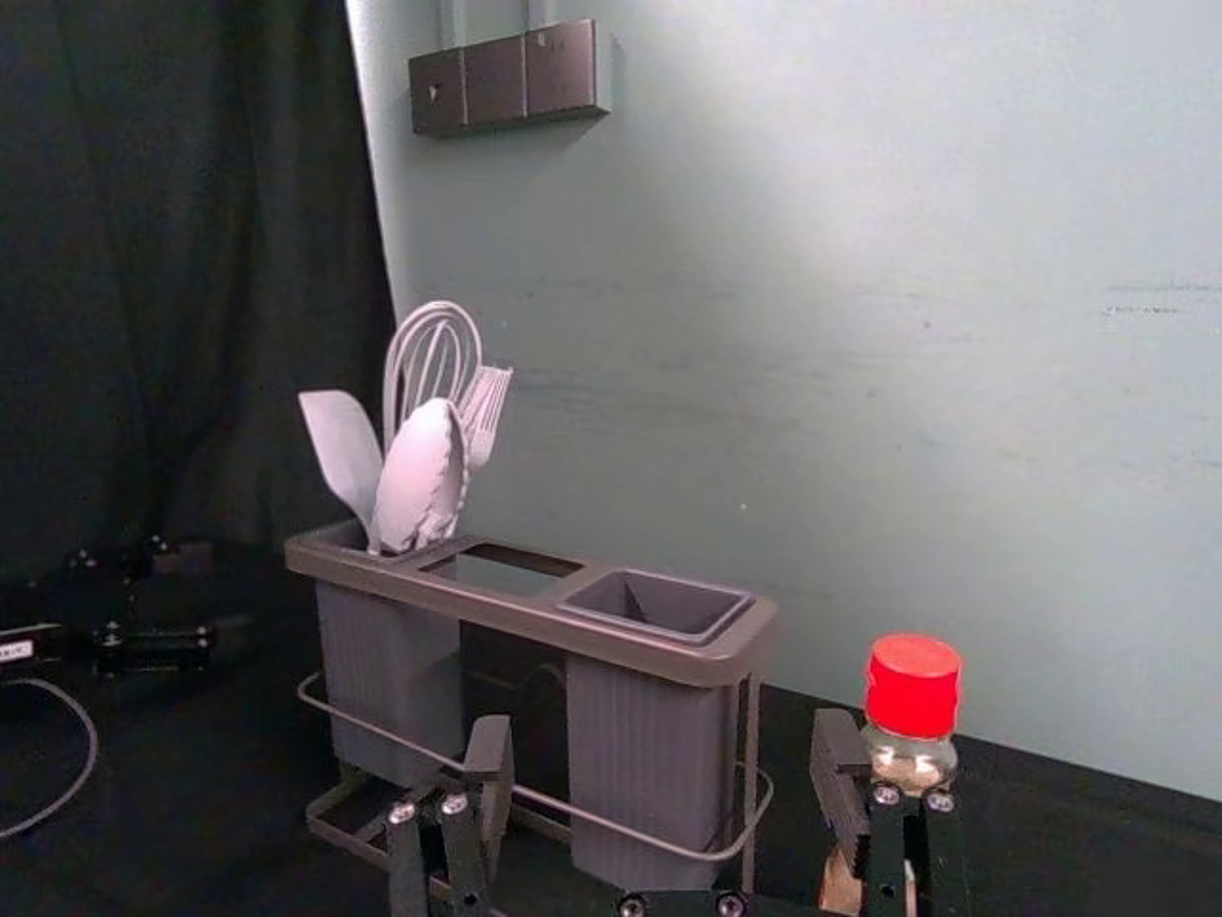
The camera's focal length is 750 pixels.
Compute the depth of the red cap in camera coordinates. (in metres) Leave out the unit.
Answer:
0.249
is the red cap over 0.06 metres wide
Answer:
no
